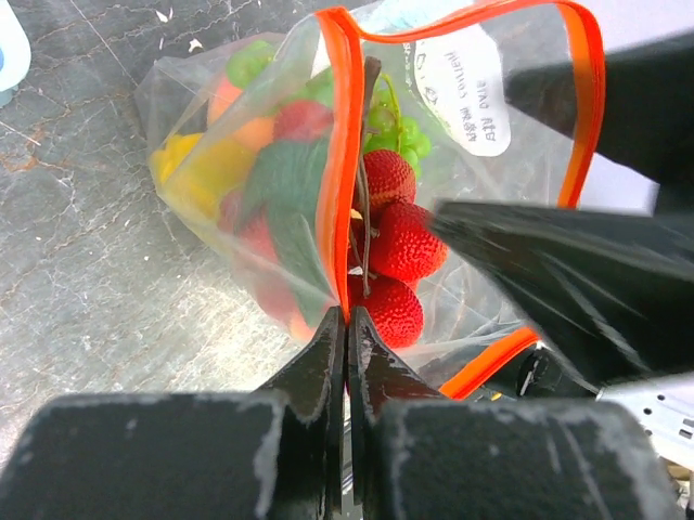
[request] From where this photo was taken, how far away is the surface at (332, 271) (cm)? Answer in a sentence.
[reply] It's 13.8 cm away.
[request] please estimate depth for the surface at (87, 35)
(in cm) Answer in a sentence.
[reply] That's 26.0 cm.
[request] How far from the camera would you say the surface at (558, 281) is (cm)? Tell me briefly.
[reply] Depth: 12.8 cm.
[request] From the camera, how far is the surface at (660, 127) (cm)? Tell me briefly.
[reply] 16.4 cm or so.
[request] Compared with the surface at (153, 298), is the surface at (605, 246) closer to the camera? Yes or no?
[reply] yes
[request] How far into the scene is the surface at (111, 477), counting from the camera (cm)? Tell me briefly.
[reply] 3.0 cm or so.
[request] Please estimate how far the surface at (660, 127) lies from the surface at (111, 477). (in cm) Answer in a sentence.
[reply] It comes to 20.3 cm.
